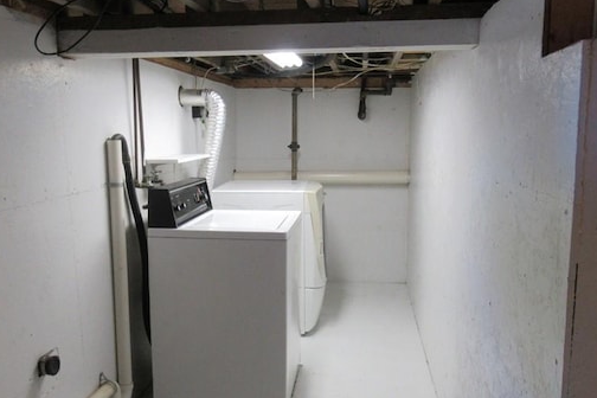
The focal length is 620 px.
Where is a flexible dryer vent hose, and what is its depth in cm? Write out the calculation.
Position in the image: (211, 126)
Opposite edges: (201, 89), (211, 188)
Apparent size = √((211 − 201)² + (188 − 89)²) = 100 px
True size ≈ 60.1 cm
Distance from the camera = focal length × true size ÷ apparent size = 620 × 60.1 ÷ 100 = 372.6 cm
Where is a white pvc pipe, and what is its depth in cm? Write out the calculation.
Position in the image: (334, 177)
Opposite edges: (233, 175), (409, 178)
Apparent size = √((409 − 233)² + (178 − 175)²) = 176 px
True size ≈ 138.2 cm
Distance from the camera = focal length × true size ÷ apparent size = 620 × 138.2 ÷ 176 = 486.8 cm
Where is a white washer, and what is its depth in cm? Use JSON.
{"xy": [225, 313], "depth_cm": 296.9}
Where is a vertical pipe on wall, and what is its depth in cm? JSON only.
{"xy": [120, 268], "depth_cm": 289.5}
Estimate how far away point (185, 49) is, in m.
2.394
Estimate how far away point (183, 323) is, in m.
2.999
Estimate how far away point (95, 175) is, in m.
2.723
